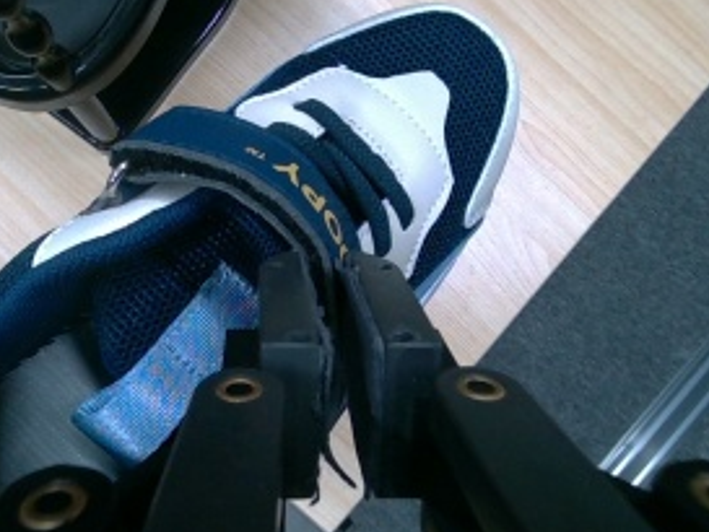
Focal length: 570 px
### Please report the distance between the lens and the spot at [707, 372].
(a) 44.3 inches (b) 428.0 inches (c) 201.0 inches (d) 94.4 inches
(a) 44.3 inches

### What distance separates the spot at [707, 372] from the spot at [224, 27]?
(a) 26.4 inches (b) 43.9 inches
(b) 43.9 inches

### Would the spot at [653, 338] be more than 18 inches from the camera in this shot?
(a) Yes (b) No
(a) Yes

